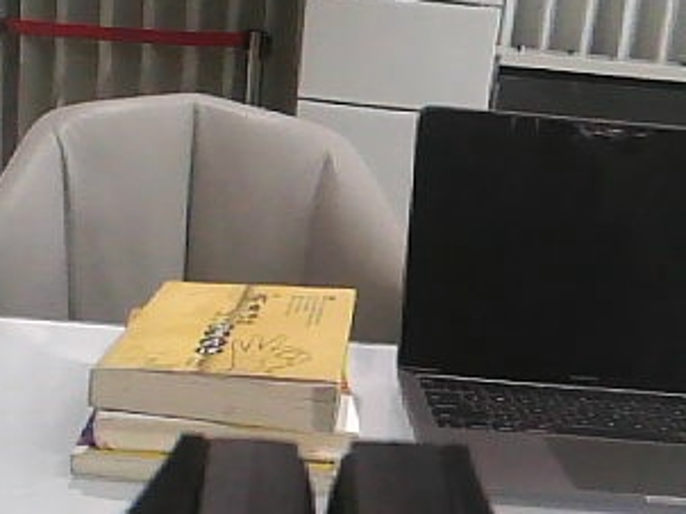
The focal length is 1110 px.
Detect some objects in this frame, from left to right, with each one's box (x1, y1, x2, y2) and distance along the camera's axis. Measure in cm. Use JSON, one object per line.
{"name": "yellow book", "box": [70, 441, 338, 498], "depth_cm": 64.5}
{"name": "yellow book", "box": [89, 282, 357, 432], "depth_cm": 67.8}

